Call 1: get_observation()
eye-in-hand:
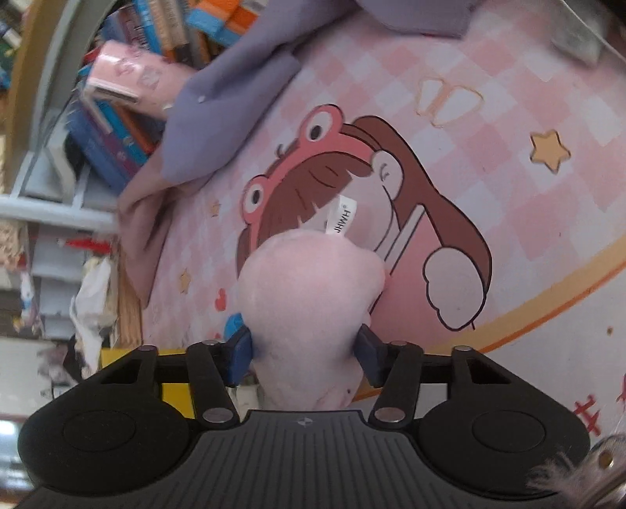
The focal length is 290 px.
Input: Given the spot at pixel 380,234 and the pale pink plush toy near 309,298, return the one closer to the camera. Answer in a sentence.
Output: Of the spot at pixel 380,234 and the pale pink plush toy near 309,298, nearest the camera position is the pale pink plush toy near 309,298.
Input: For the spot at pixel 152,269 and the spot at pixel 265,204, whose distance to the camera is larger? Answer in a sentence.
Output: Of the spot at pixel 152,269 and the spot at pixel 265,204, the one farther from the camera is the spot at pixel 152,269.
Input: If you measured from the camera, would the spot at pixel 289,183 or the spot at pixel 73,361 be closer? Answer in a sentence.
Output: Of the spot at pixel 289,183 and the spot at pixel 73,361, the one in front from the camera's view is the spot at pixel 289,183.
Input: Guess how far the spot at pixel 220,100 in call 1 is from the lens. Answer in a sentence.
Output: The distance from the camera to the spot at pixel 220,100 in call 1 is 0.264 m.
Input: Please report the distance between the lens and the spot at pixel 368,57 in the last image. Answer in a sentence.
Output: The picture puts the spot at pixel 368,57 in the last image at a depth of 0.200 m.
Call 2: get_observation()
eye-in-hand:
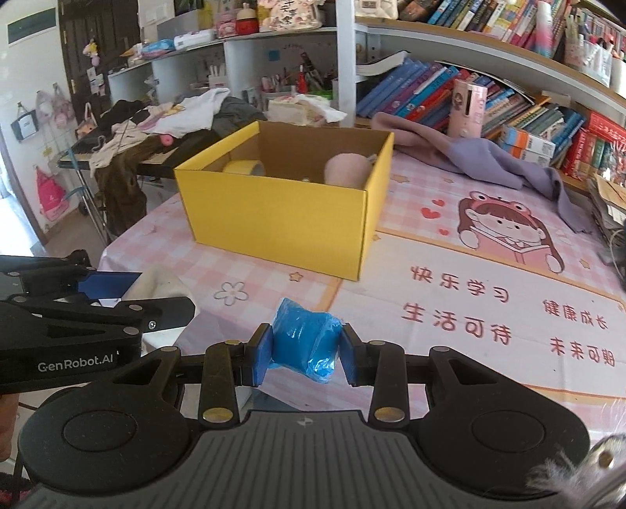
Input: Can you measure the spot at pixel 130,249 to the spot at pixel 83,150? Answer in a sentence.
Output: The Euclidean distance from the spot at pixel 130,249 to the spot at pixel 83,150 measures 0.922 m.
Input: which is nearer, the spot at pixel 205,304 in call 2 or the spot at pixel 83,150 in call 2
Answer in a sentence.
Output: Of the two, the spot at pixel 205,304 in call 2 and the spot at pixel 83,150 in call 2, the one nearest the camera is the spot at pixel 205,304 in call 2.
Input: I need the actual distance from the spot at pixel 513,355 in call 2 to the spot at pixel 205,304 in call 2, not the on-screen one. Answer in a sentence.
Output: The 3D distance between the spot at pixel 513,355 in call 2 and the spot at pixel 205,304 in call 2 comes to 0.352 m.
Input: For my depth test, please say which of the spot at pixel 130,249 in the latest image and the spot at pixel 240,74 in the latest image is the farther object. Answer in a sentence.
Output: Of the spot at pixel 130,249 in the latest image and the spot at pixel 240,74 in the latest image, the more distant from the viewpoint is the spot at pixel 240,74 in the latest image.
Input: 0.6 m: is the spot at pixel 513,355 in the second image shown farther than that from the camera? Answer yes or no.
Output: no
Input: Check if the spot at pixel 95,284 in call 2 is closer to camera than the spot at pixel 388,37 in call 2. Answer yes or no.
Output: yes
